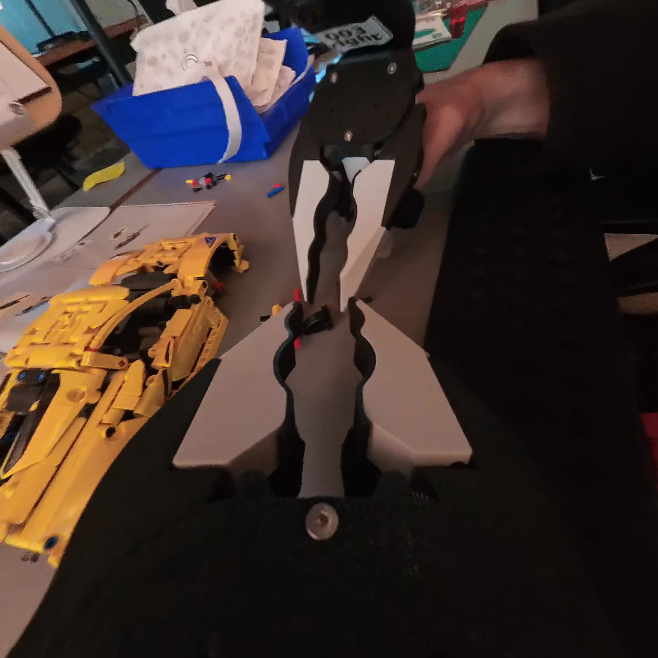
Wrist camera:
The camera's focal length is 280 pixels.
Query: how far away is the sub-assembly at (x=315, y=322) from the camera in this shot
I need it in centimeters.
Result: That's 20.7 centimeters.
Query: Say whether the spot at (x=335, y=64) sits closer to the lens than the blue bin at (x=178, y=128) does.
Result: Yes.
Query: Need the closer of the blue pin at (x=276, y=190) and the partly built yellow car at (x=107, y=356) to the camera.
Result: The partly built yellow car is the nearer one.
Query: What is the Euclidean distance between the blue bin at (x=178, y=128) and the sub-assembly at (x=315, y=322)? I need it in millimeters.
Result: They're about 419 millimeters apart.
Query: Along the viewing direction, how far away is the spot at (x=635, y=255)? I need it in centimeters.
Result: I'd say 18.9 centimeters.
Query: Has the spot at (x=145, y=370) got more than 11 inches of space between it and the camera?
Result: No.
